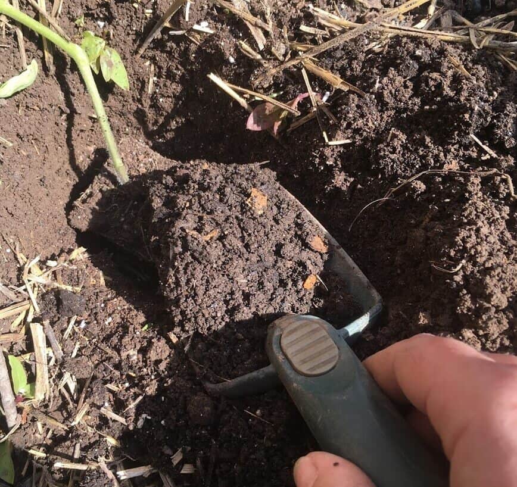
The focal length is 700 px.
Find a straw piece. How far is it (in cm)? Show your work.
Location: (40, 362)
Edges: (37, 323), (43, 399)
Size in the image = √((43 - 37)² + (399 - 323)²) = 76 px
Real size ≈ 4.2 cm
Distance = focal length × real size / size in the image = 700 × 4.2 / 76 = 38.7 cm
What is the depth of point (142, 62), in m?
0.454
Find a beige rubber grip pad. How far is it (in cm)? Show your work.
Location: (308, 347)
Edges: (287, 324), (329, 370)
Size in the image = √((329 - 287)² + (370 - 324)²) = 62 px
Real size ≈ 2.9 cm
Distance = focal length × real size / size in the image = 700 × 2.9 / 62 = 32.7 cm
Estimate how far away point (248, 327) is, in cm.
37.5
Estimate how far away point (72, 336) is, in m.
0.395
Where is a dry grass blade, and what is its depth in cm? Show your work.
Location: (265, 99)
Edges: (224, 82), (300, 114)
Size in the image = √((300 - 224)² + (114 - 82)²) = 82 px
Real size ≈ 5.0 cm
Distance = focal length × real size / size in the image = 700 × 5.0 / 82 = 42.7 cm
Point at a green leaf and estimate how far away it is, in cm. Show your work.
Location: (114, 68)
Edges: (104, 49), (125, 89)
Size in the image = √((125 - 104)² + (89 - 49)²) = 45 px
Real size ≈ 2.8 cm
Distance = focal length × real size / size in the image = 700 × 2.8 / 45 = 43.6 cm
